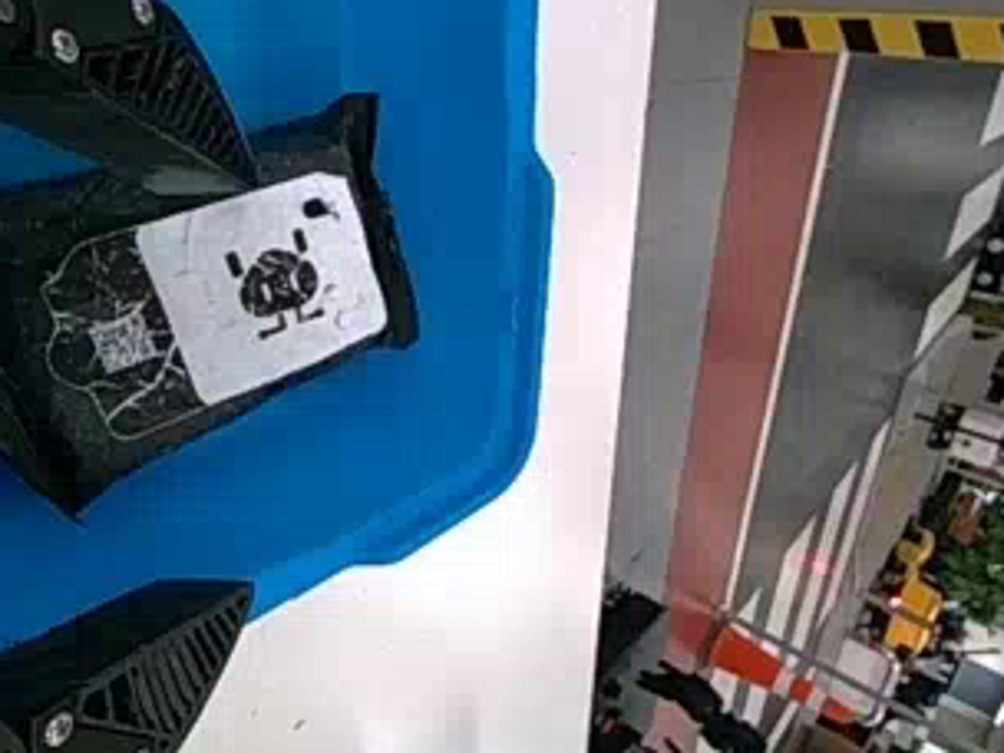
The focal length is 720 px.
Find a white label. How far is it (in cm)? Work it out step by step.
Position in the image: (255, 262)
Edge pixels: (169, 318), (369, 251)
Size in the image = sqrt((369 - 169)**2 + (318 - 251)**2) = 211 px
Actual size ~ 6.3 cm
Distance = focal length * actual size / size in the image = 720 * 6.3 / 211 = 21.5 cm
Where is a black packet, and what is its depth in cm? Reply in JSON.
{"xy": [80, 368], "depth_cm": 18.8}
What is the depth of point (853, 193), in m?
3.457
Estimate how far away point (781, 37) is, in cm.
202.3
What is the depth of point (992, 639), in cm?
1112.2
